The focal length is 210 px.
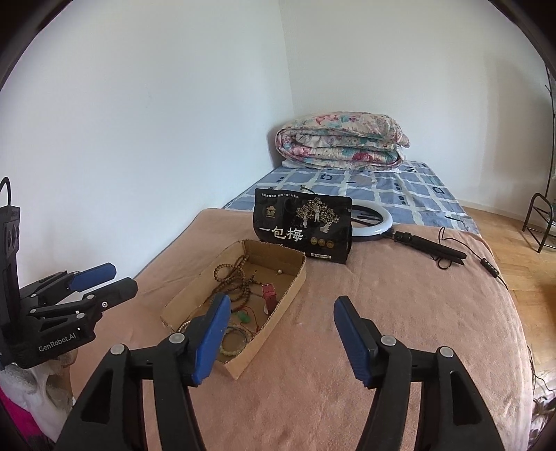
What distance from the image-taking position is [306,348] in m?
0.309

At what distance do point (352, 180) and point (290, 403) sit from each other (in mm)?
947

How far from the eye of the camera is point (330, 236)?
453mm

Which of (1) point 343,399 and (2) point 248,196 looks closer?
(1) point 343,399

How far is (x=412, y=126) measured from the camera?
1.175m

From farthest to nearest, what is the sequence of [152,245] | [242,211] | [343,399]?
[242,211] > [152,245] > [343,399]

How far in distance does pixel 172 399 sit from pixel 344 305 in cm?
8.9

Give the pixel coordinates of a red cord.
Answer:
(243,316)

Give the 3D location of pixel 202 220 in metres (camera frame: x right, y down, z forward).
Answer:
(-0.269, -0.073, 0.706)

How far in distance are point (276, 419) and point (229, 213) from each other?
2.081ft

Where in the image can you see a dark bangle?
(232, 347)

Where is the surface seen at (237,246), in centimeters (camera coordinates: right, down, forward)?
(-9.5, 1.2, 47.8)

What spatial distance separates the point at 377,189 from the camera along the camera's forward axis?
2.805 feet

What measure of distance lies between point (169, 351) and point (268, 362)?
27.2 cm

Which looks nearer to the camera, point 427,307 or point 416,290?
point 427,307

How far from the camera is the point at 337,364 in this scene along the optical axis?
278mm

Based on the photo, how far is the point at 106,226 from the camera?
0.413 meters

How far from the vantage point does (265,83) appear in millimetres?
998

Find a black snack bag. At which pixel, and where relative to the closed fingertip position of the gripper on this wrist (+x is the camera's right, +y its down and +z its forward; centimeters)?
(302, 226), offset (5.1, -7.1, 35.5)

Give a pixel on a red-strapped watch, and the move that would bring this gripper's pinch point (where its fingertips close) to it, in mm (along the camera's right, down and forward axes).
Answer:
(269, 295), offset (-17, 52, 213)

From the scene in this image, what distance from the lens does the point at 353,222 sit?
23.83 inches

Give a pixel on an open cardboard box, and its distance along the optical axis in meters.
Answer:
[295,281], 0.364 meters
